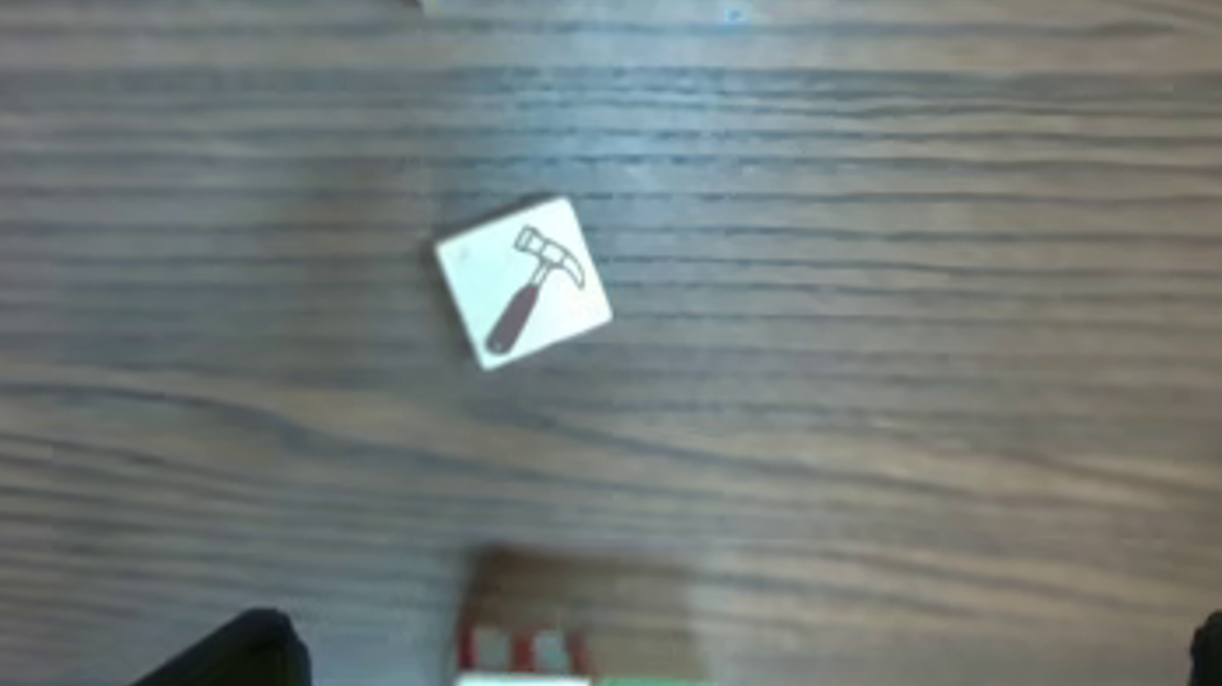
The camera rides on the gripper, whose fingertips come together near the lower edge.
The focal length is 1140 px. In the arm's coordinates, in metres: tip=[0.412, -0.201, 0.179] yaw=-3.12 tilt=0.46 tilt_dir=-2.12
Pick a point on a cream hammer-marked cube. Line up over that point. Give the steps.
Cream hammer-marked cube: at (519, 260)
Spot straight below the gripper: (523, 361)
Gap right in the image ≈ -0.002 m
Gap up in the image ≈ 0.026 m
Image right, in the arm's axes = (cos(yaw), sin(yaw)) = (cos(-3.12), sin(-3.12)) = (-1.000, -0.022)
Image up, in the arm's axes = (-sin(yaw), cos(yaw)) = (0.022, -1.000)
Move = gap right · image right + gap up · image up = -0.002 · (-1.000, -0.022) + 0.026 · (0.022, -1.000) = (0.003, -0.026) m
Target = tip + move = (0.412, -0.201) + (0.003, -0.026) = (0.415, -0.227) m
Distance to move = √(0.003² + (-0.026)²) = 0.026 m
Lined up already (within 0.02 m)? 0.026 ≥ 0.02, so no
